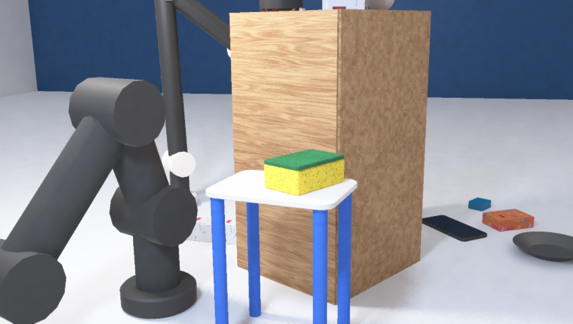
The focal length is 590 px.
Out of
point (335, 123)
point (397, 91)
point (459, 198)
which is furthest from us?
point (459, 198)

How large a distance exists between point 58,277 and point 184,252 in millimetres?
429

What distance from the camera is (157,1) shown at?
140.2 cm

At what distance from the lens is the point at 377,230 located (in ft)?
3.42

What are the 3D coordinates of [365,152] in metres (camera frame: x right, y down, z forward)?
(0.131, -0.015, 0.981)

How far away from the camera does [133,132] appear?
0.85m

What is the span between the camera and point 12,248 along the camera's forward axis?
2.609 feet

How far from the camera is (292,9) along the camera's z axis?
1.02m

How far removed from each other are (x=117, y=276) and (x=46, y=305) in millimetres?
308

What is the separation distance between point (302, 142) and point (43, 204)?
0.41 m

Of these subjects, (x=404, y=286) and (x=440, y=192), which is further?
(x=440, y=192)

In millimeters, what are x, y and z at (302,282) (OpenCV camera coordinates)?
(28, 212, 1035)

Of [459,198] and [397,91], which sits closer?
[397,91]

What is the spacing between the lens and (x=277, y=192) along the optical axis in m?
0.80

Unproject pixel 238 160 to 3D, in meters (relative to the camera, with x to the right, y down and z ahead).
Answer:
(-0.090, -0.002, 1.099)

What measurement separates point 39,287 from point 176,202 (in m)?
0.24

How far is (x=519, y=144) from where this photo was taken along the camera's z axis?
229.5 cm

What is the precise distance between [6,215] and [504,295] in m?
1.18

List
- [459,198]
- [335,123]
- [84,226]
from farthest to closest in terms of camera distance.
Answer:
1. [459,198]
2. [84,226]
3. [335,123]

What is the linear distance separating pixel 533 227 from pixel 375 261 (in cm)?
51.2

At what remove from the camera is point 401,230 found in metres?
1.10

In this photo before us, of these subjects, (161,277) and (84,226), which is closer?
(161,277)

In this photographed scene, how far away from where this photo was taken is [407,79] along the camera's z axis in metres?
1.04
